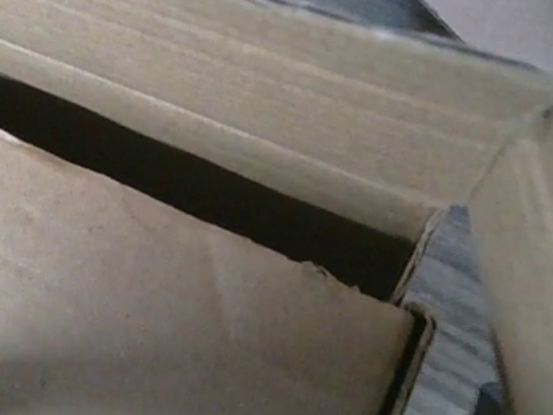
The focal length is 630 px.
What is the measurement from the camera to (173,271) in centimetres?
9.7

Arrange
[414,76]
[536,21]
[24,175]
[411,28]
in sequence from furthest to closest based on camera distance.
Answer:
[411,28], [536,21], [24,175], [414,76]

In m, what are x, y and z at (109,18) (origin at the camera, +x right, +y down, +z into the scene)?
(-0.025, -0.028, 0.091)

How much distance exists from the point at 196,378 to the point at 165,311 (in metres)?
0.011

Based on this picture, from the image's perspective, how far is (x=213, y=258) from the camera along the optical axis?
9.7cm

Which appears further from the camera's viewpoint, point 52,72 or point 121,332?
point 52,72

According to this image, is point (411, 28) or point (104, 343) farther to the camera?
point (411, 28)

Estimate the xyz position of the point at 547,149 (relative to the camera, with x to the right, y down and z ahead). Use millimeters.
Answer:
(30, -6, 73)

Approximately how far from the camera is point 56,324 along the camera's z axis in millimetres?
95

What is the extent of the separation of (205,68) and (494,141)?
0.135 ft

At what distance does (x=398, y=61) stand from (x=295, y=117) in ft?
0.078

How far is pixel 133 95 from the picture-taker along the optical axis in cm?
11.1

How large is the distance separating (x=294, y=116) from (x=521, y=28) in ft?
0.342

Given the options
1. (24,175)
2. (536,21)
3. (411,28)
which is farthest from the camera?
(411,28)

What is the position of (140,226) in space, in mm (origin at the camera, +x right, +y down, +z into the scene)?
(-22, 3, 100)

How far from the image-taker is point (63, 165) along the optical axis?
0.104 m

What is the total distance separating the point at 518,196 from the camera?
81 millimetres

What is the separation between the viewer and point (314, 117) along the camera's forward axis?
0.093m

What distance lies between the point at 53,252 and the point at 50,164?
0.052 feet

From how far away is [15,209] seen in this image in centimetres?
10.1

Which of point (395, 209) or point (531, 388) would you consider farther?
point (395, 209)

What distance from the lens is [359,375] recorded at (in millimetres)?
90

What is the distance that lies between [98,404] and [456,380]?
0.112 metres
